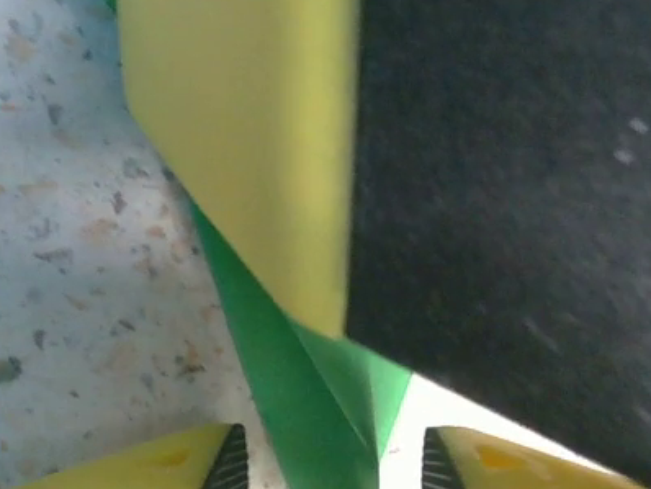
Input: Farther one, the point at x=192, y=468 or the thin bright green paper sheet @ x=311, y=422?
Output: I'd go with the thin bright green paper sheet @ x=311, y=422.
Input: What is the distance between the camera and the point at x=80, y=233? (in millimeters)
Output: Its depth is about 83 mm.
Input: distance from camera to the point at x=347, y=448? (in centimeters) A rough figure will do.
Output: 10 cm from the camera.
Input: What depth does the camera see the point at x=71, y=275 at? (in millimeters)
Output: The camera is 83 mm from the point at x=71, y=275.
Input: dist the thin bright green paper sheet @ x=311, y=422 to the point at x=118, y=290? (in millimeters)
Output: About 36 mm apart.
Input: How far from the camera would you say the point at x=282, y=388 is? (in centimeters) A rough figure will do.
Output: About 10 cm.
